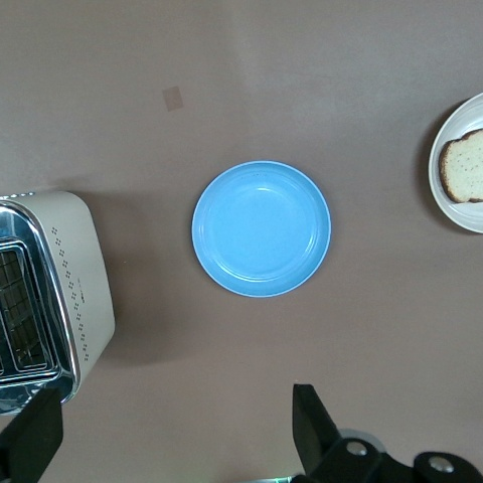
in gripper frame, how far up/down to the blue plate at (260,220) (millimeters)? 62 mm up.
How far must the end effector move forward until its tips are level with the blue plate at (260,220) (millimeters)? 418 mm.
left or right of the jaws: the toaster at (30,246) Left.
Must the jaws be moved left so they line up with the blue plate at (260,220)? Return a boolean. False
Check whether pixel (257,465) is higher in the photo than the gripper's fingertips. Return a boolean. False.
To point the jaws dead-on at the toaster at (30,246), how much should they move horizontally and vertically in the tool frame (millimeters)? 175 mm left / 40 mm up.
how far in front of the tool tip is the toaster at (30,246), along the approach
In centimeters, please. 25.3 cm.
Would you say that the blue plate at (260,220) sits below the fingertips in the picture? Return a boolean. False.
